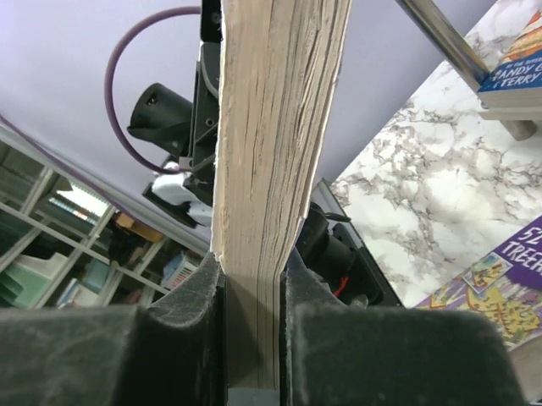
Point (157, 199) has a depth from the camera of 561 mm.
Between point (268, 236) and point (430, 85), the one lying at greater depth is point (430, 85).
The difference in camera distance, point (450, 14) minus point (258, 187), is 545 mm.
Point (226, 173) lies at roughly 96 mm from the camera.
